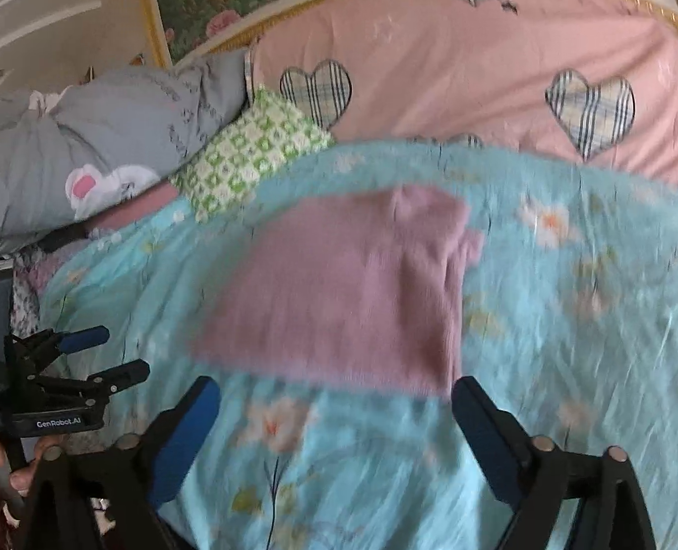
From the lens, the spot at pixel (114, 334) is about 0.342 meters away.
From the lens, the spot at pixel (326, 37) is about 0.501 meters away.
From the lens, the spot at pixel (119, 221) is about 0.544 meters away.
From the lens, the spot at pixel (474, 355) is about 0.226 meters away.
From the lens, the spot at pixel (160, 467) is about 0.057 meters away.
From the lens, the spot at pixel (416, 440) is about 0.175 meters away.
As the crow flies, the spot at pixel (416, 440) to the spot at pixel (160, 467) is 0.165 meters.
